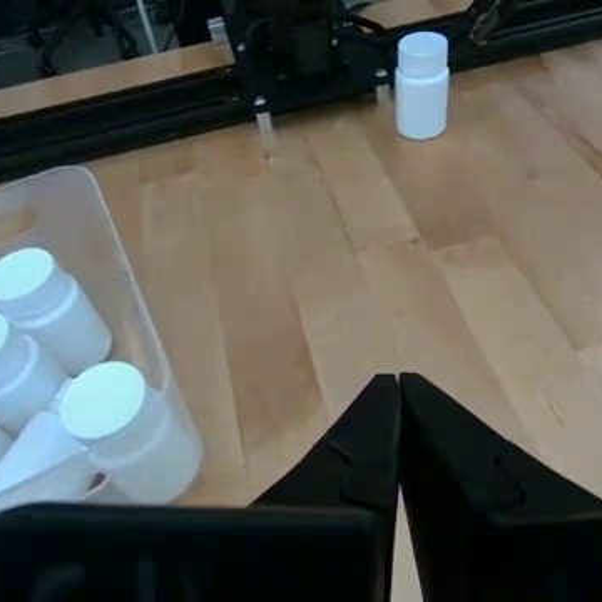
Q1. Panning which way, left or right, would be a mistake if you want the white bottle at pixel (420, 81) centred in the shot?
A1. Left

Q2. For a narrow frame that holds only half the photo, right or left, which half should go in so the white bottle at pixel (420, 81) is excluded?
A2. Left

